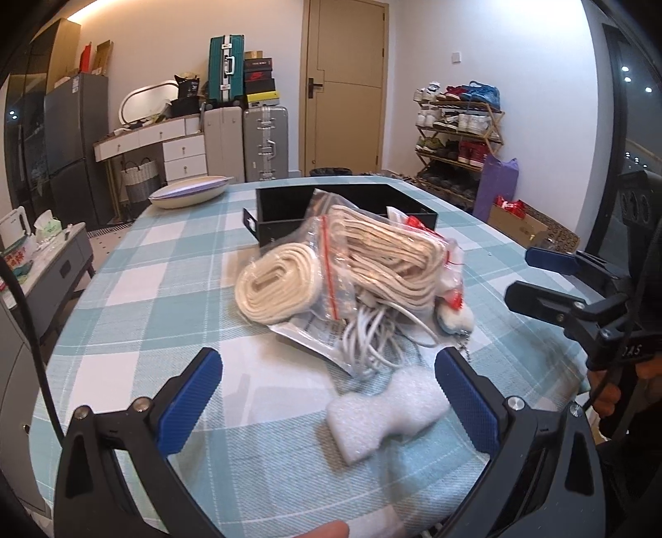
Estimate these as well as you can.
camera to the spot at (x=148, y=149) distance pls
approximately 161.0 centimetres
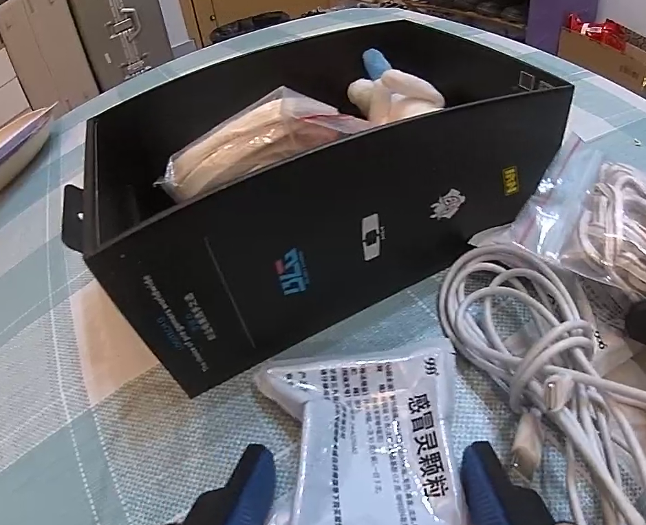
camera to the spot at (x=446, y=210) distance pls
approximately 14.8 centimetres
